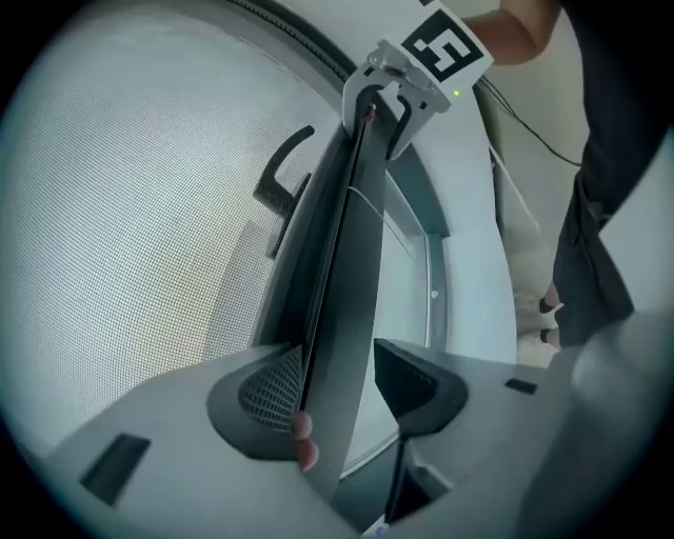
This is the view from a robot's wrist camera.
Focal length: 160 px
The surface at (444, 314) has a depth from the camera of 601 mm.
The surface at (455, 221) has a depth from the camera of 651 mm.
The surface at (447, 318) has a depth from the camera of 592 mm.
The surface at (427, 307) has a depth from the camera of 660 mm.
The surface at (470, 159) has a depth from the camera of 381 mm.
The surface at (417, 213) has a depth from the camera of 669 mm.
